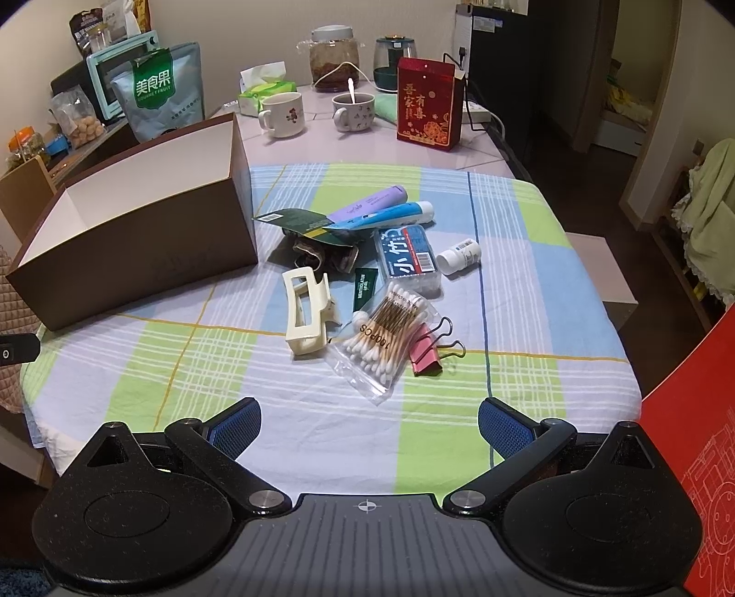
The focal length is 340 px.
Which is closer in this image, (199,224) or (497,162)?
(199,224)

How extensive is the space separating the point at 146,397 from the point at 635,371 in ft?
4.990

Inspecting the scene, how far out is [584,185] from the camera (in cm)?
189.3

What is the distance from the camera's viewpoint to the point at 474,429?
0.263 m

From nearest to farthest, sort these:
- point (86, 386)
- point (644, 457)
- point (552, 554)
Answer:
1. point (552, 554)
2. point (644, 457)
3. point (86, 386)

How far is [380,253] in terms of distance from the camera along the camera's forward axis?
0.355 m

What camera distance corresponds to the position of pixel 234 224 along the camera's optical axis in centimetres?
34.1

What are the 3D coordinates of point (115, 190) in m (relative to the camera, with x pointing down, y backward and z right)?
(-0.221, -0.451, -0.438)

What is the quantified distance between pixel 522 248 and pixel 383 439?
29.2 centimetres

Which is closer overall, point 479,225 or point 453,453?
point 453,453

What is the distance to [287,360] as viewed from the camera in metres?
0.310

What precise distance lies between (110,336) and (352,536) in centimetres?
42.1

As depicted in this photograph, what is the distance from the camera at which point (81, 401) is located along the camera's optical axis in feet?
0.916

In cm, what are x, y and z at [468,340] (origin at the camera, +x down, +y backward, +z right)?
(2.2, -31.8, 9.7)

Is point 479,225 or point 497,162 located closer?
point 479,225

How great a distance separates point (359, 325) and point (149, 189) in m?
0.469

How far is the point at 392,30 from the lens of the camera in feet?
3.309

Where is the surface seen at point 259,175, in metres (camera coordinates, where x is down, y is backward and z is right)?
(-0.241, -0.527, -0.182)

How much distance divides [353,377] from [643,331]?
5.007ft

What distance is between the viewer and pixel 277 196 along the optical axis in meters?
0.480

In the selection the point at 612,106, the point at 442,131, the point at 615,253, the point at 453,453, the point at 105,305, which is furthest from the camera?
the point at 612,106

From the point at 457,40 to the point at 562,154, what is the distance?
176.2 centimetres

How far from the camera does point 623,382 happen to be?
27.7cm
